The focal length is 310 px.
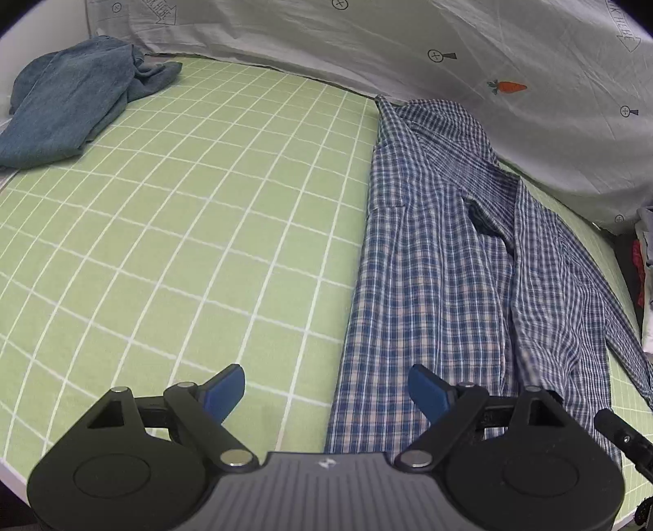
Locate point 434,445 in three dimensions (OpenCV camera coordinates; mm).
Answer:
(26, 36, 63)

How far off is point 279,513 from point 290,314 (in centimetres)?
17.1

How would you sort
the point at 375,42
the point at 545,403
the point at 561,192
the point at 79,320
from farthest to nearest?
the point at 561,192, the point at 375,42, the point at 79,320, the point at 545,403

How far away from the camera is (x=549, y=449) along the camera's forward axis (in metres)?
0.051

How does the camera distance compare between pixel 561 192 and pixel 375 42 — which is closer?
pixel 375 42

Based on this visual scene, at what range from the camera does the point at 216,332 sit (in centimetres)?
19.1

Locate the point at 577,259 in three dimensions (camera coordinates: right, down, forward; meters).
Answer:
(0.436, -0.063, 0.388)

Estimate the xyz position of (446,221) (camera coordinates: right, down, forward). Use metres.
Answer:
(0.116, -0.072, 0.269)

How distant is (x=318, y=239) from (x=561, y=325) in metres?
0.253

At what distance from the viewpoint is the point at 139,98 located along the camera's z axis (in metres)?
0.312

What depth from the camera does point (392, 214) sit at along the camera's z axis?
256 mm

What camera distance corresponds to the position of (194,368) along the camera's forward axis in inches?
6.87

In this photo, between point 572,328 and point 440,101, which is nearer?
point 572,328

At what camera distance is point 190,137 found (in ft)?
0.936

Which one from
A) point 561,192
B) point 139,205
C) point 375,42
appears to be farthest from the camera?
point 561,192

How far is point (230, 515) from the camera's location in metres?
0.042

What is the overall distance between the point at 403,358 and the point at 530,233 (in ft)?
0.805

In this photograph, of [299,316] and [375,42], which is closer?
[299,316]

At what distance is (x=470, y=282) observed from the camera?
0.231 meters

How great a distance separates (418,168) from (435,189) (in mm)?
33

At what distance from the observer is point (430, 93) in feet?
1.470

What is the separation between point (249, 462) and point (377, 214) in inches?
9.15

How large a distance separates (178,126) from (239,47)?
296 mm
